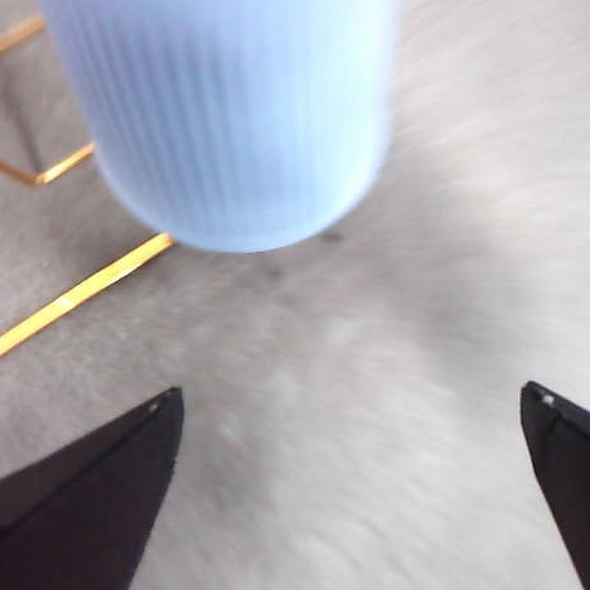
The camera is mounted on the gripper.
- In which direction and by how much should the end effector translate sideways to align with the pale blue cup?
- 24 mm left
- The pale blue cup: how far above or below the gripper axis, as the wrist camera sees it?
- 67 mm up
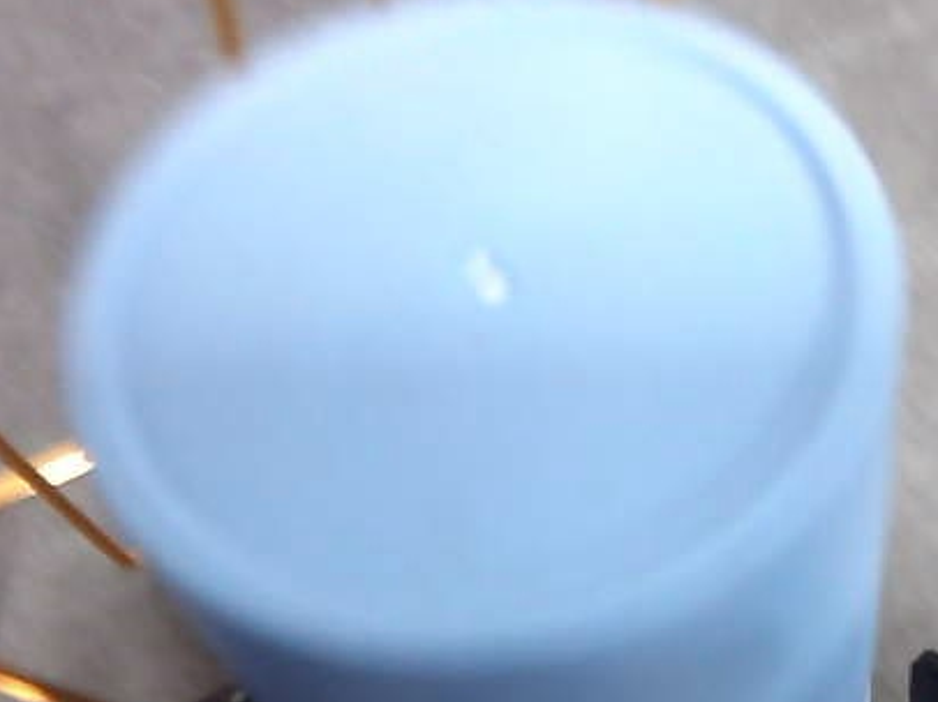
- In which direction and by how much should the end effector translate sideways to align with the pale blue cup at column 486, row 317?
- 10 mm left
- The pale blue cup: how far above or below the gripper axis, as the wrist camera sees it?
- 54 mm up
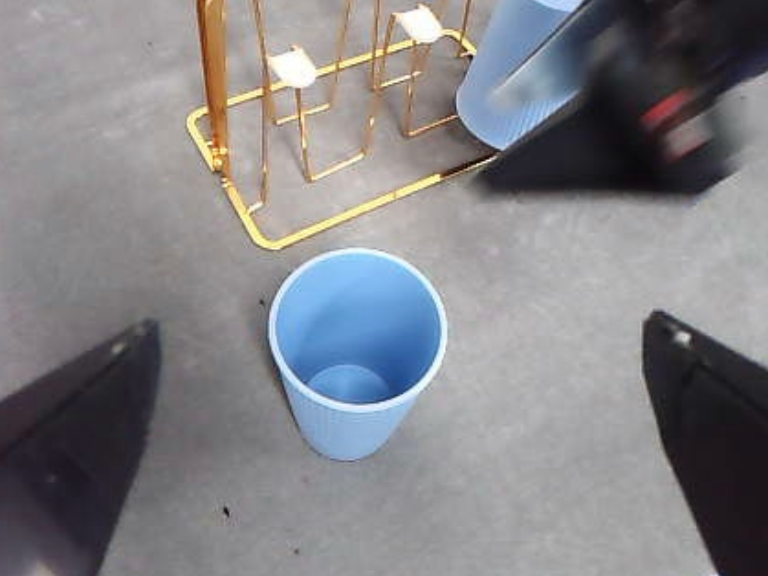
- In which direction and by how much should the end effector translate sideways to align with the blue cup at column 358, row 320?
- 23 mm left
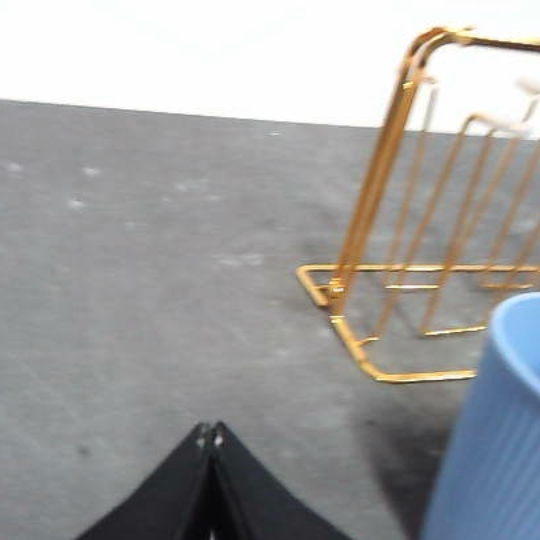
- In which direction and by how much should the end effector translate sideways to align with the blue ribbed cup?
- 100 mm right
